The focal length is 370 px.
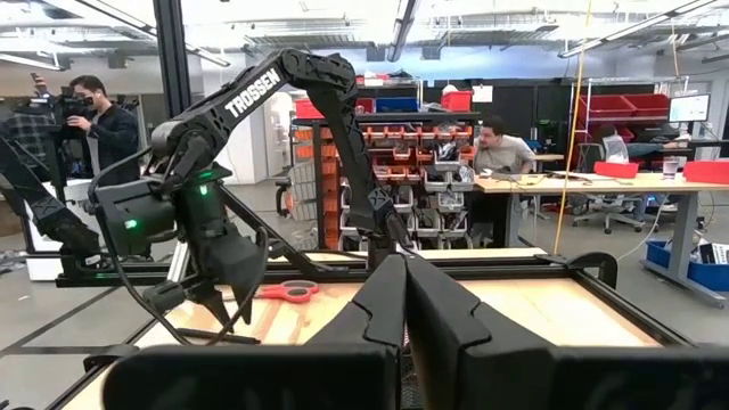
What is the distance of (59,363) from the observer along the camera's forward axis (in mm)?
1807

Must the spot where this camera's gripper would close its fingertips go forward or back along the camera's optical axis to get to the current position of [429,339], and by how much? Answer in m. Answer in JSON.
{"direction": "back", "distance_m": 0.034}

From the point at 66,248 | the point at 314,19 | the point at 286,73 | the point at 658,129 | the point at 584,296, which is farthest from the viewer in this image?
the point at 314,19

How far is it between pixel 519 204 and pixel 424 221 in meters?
0.730

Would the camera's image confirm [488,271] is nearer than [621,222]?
Yes

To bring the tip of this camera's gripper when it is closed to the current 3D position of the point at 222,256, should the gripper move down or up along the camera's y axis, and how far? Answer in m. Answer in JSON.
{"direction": "down", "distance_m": 0.040}

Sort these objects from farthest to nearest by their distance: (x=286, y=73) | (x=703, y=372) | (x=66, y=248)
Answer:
(x=66, y=248) → (x=286, y=73) → (x=703, y=372)

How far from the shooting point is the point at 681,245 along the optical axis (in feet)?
8.086

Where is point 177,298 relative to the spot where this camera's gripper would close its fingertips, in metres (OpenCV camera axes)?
(-0.224, 0.086, 0.307)

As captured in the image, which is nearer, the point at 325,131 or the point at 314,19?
the point at 325,131

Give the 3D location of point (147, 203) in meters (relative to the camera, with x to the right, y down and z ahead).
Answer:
(-0.238, -0.004, 0.401)

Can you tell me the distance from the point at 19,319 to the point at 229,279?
2.759 metres

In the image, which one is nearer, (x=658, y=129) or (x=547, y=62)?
(x=658, y=129)

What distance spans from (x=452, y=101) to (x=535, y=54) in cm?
315.9

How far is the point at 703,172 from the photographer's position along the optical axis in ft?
7.188

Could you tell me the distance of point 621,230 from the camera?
11.927 feet

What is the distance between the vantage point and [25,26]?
411.3 centimetres

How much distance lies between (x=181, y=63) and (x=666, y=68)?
5.866 m

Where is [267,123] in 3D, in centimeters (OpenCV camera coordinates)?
(-136.6, -115.1, 511.6)

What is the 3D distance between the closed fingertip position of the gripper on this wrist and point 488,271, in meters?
0.637

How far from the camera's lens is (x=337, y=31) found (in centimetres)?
454.2

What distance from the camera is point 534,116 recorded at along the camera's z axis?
12.659ft

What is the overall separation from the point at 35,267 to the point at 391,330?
3764mm

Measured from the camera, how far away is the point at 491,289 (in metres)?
0.653

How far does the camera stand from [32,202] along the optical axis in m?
0.641

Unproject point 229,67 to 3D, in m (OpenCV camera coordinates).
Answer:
(-1.791, -1.827, 4.838)

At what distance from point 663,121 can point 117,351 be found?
15.165 feet
